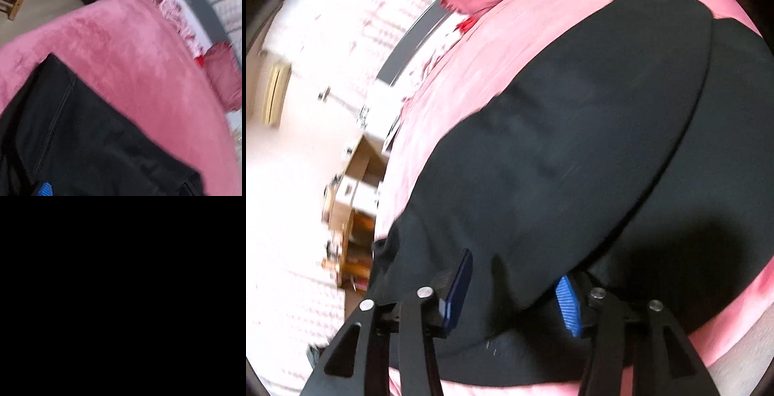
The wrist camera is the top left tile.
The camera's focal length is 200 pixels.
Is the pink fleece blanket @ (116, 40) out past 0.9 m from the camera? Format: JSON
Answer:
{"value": false}
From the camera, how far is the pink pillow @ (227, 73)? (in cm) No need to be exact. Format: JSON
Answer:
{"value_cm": 173}
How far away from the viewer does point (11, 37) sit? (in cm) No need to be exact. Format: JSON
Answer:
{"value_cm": 77}
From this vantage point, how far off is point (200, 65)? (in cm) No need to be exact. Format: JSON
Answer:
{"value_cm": 162}
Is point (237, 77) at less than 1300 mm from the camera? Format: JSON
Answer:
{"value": false}
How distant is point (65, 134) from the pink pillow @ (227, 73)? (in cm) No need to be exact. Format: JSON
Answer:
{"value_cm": 190}
